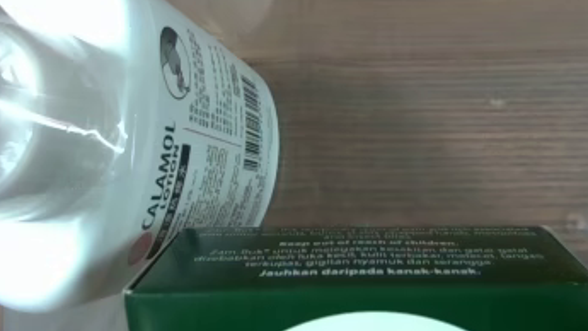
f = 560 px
1. Which has the larger distance to the camera, the spot at <486, 311> or the spot at <329, 162>?
a. the spot at <486, 311>
b. the spot at <329, 162>
b
2. What distance is the spot at <338, 21> from the camera at?
a. 40.1 cm
b. 19.0 cm
b
3. In this photo, does the spot at <2, 232> lie less than 5 cm from the point the shot was taken from?
a. Yes
b. No
b
4. What's the camera's distance to the spot at <82, 253>?
a. 1.0 cm
b. 4.5 cm
c. 2.1 cm
d. 9.2 cm
d
5. Checking: how far is the spot at <445, 273> from my camera right now?
a. 7.1 cm
b. 11.8 cm
a
6. What's the depth of the spot at <449, 72> in this frame?
a. 77.8 cm
b. 37.6 cm
c. 18.2 cm
c
7. What's the straight distance from the spot at <445, 273> over to the spot at <82, 253>?
a. 3.6 cm
b. 5.7 cm
b
